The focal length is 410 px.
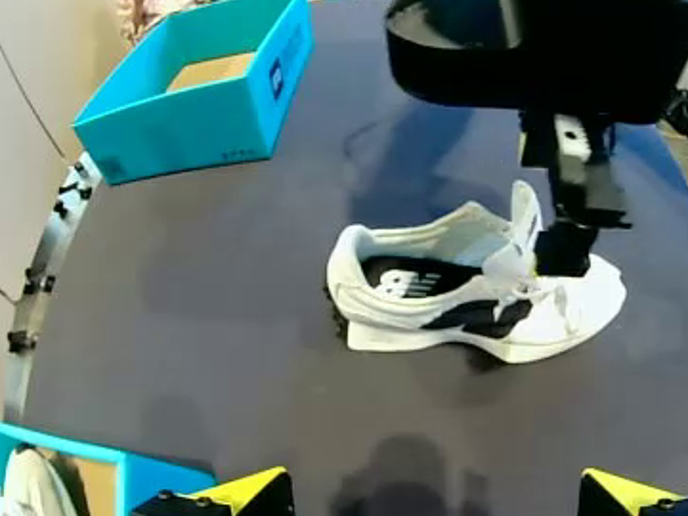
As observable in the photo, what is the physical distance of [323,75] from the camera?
0.679 m

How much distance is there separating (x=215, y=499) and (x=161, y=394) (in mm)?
362

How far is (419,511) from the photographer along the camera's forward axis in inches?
11.54

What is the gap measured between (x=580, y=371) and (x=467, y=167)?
297 mm

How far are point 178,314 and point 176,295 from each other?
0.026m

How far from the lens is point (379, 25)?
793mm

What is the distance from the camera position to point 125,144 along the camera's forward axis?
1.724 feet

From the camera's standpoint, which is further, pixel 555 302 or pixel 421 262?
pixel 421 262

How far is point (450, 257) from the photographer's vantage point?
1.208ft

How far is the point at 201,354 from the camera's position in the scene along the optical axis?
40.8 centimetres

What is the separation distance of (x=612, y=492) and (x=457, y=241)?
29.7cm

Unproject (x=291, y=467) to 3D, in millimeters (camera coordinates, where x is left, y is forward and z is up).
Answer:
(55, 331, -185)

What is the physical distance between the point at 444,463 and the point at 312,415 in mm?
129

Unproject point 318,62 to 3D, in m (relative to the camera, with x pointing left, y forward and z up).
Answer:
(0.067, 0.714, 0.375)

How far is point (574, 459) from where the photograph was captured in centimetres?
29.2

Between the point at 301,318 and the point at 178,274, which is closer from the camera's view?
the point at 301,318

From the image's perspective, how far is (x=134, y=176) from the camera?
1.917ft

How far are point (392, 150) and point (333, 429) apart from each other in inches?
14.46

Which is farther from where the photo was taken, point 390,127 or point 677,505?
point 390,127

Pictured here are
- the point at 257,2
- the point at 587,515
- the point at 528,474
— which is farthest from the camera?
the point at 257,2

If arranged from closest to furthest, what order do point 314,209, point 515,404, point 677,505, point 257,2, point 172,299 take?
1. point 677,505
2. point 515,404
3. point 172,299
4. point 314,209
5. point 257,2

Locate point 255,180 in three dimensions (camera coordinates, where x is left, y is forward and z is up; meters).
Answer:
(0.124, 0.540, 0.107)

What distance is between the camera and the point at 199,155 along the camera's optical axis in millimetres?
554
